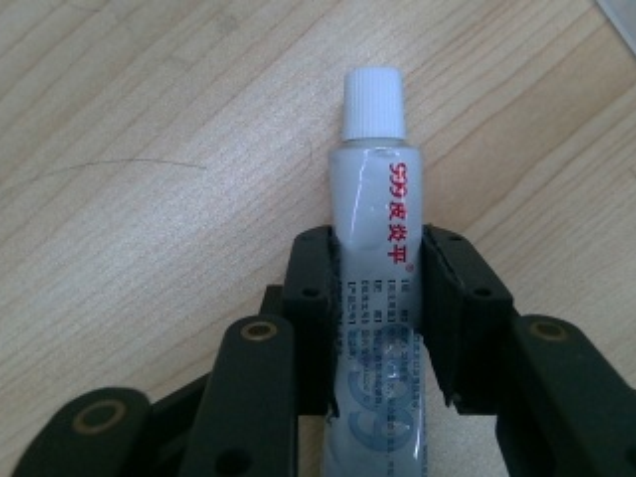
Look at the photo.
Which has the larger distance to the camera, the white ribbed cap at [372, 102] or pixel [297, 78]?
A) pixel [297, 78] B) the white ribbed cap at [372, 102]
A)
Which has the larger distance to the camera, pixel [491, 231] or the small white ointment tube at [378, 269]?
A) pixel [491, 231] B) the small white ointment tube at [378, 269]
A)
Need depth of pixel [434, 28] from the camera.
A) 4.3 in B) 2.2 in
A)
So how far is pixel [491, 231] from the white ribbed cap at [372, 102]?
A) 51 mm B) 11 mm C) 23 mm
A)
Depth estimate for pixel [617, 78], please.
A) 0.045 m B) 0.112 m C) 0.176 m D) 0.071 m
B)
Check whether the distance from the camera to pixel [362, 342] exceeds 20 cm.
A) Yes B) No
B)
